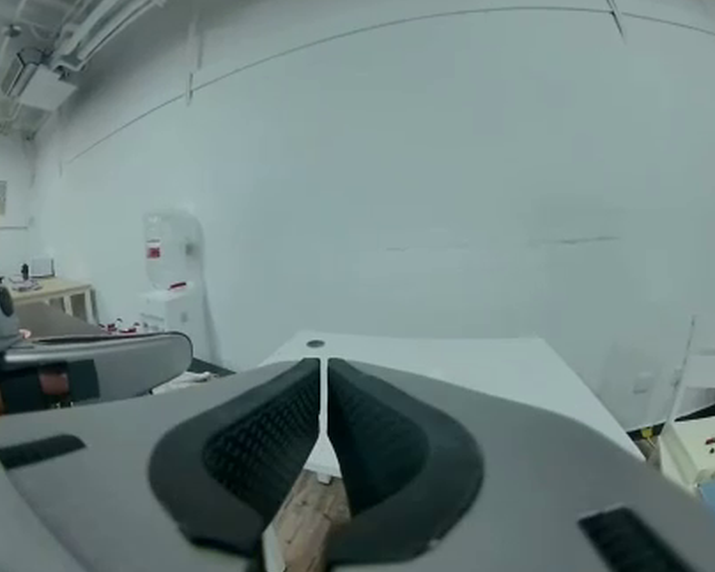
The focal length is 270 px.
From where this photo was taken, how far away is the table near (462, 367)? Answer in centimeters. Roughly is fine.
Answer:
79 cm
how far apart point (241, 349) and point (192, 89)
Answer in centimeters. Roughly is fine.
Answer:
168 cm
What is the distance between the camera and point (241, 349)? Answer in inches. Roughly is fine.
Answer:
58 in
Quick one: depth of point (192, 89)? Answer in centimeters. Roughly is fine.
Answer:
121 cm
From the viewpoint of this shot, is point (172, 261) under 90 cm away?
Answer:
no
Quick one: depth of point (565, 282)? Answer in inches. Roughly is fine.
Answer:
39 in
